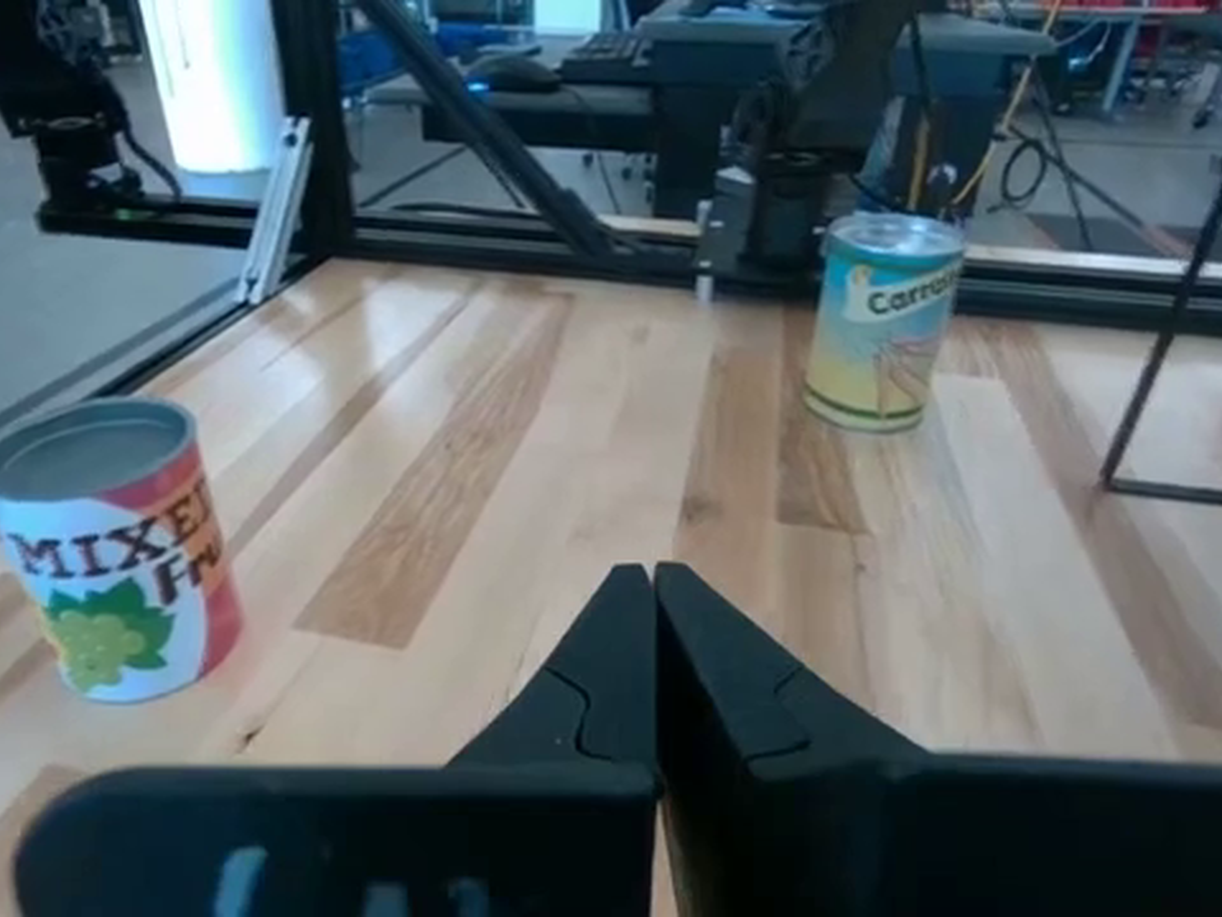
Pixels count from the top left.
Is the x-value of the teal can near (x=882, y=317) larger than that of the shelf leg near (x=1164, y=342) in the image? No.
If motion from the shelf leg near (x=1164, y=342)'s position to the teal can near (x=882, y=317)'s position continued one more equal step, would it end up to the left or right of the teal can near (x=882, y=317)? Left.
